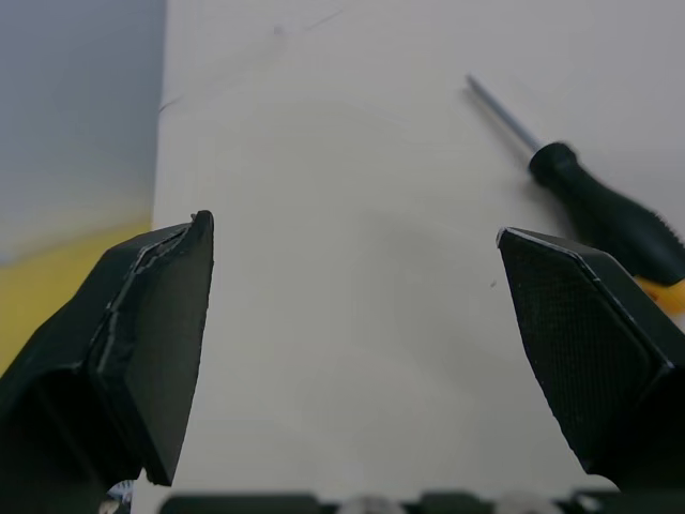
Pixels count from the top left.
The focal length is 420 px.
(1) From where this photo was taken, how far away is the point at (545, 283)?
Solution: 79 mm, roughly.
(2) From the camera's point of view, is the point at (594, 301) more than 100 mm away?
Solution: nope
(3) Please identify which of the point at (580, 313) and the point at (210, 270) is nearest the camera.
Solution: Going with the point at (580, 313).
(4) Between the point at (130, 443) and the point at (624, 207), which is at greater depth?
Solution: The point at (624, 207) is more distant.
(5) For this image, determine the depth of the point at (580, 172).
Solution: Its depth is about 198 mm.
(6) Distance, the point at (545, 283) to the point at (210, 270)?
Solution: The distance is about 71 mm.
